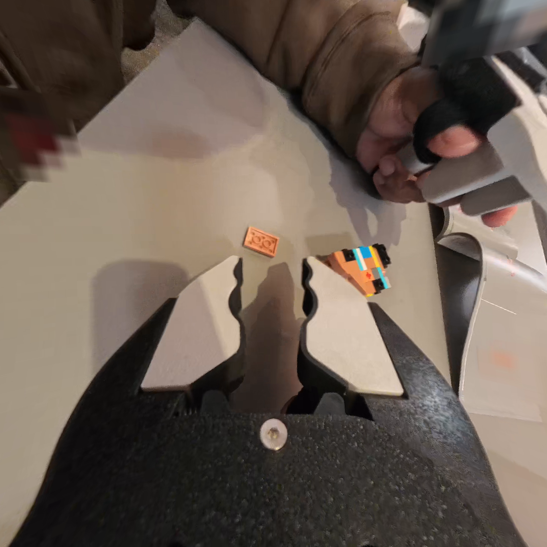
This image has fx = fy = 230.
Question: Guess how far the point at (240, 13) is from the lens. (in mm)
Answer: 203 mm

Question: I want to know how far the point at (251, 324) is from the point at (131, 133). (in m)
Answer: 0.155 m

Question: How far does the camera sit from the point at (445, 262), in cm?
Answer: 25.7 cm

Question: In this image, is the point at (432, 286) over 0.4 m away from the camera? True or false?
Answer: false

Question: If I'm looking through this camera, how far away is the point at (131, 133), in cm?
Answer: 15.9 cm

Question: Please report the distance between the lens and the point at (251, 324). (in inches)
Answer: 5.9 in

